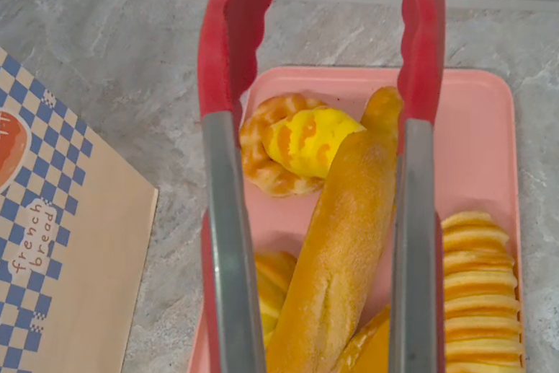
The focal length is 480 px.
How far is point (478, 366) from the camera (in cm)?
34.8
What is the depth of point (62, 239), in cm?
35.6
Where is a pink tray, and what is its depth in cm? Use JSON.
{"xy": [474, 130], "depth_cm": 46.9}
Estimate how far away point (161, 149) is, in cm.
51.1
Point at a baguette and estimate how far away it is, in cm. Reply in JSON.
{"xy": [349, 227], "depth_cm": 33.7}
